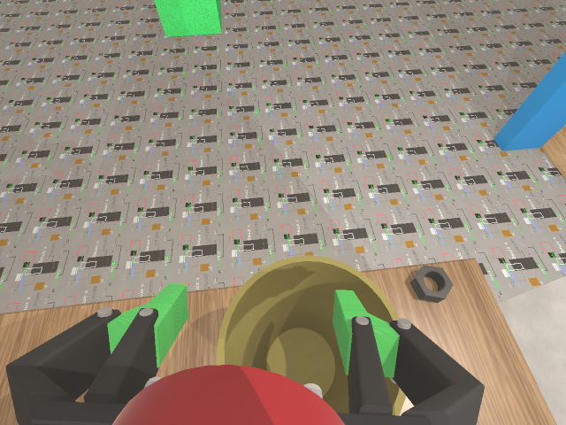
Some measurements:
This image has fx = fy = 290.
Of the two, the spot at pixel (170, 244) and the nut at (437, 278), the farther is the spot at pixel (170, 244).
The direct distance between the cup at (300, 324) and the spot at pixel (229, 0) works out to 235 centimeters.
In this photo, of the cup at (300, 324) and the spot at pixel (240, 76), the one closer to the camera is the cup at (300, 324).
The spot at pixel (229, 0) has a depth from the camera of 198 centimeters.
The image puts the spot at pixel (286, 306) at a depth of 19 centimeters.
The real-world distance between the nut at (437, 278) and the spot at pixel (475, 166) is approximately 121 centimeters.
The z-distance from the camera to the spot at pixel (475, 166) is 122 centimeters.
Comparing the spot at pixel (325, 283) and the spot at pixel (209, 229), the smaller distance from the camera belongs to the spot at pixel (325, 283).
